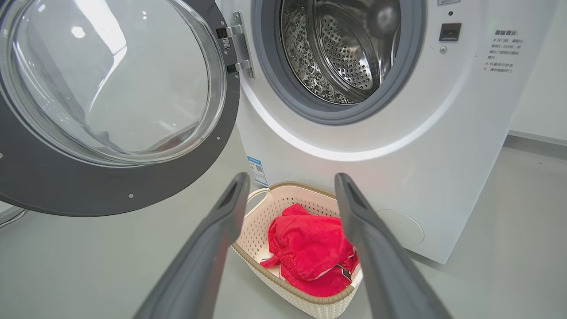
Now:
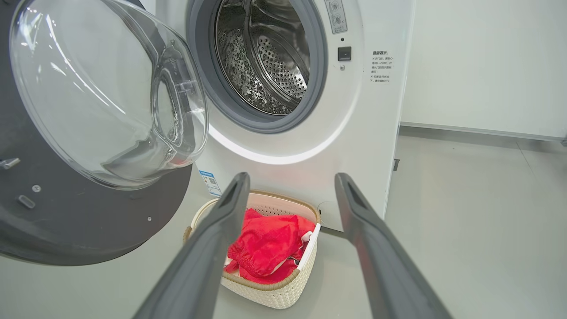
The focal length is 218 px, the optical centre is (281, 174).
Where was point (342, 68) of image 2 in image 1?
[442, 51]
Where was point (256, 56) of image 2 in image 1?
[316, 38]
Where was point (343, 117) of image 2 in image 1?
[432, 112]
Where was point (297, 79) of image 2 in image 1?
[361, 66]
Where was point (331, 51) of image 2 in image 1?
[431, 28]
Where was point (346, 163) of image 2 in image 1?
[424, 169]
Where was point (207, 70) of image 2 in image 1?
[268, 50]
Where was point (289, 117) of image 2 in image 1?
[359, 107]
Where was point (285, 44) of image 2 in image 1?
[352, 26]
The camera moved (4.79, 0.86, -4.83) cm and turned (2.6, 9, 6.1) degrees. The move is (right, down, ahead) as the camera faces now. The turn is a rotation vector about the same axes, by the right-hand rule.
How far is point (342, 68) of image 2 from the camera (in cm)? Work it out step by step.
Same point in image 1: (442, 51)
Lens distortion: too large to triangulate
Depth ≈ 36.2 cm
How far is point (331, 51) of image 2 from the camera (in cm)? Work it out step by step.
Same point in image 1: (431, 28)
Lens distortion: too large to triangulate
Depth ≈ 35.6 cm
